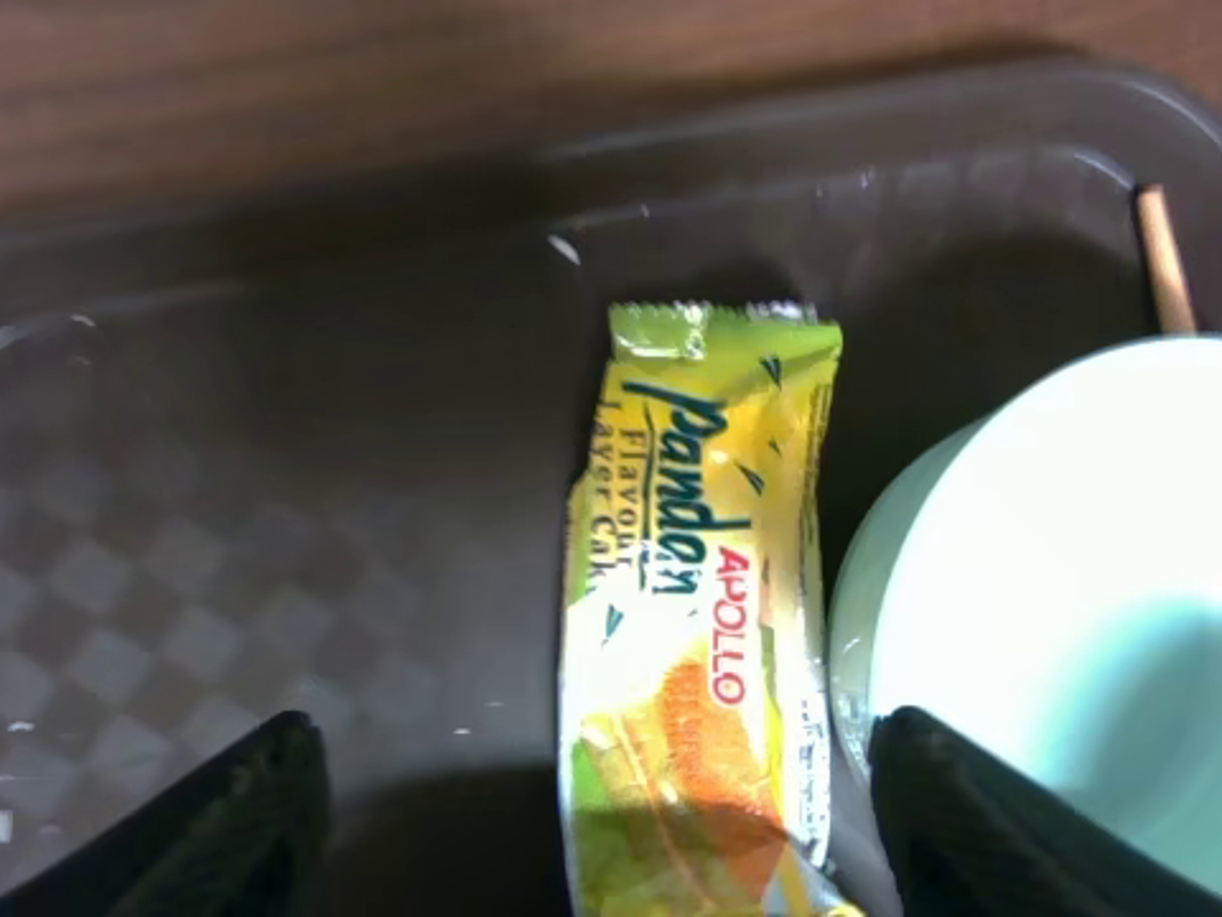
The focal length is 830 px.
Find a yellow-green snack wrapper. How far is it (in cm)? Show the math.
Location: (696, 714)
Endpoints: (564, 613), (821, 607)
Apparent size = √((821 - 564)² + (613 - 607)²) = 257 px
Actual size ≈ 5.0 cm
Depth = focal length × actual size / apparent size = 830 × 5.0 / 257 = 16.1 cm
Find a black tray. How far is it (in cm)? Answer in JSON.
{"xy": [182, 436], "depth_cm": 16.4}
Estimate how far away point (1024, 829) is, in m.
0.065
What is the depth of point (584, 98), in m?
0.177
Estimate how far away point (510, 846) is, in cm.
16.9
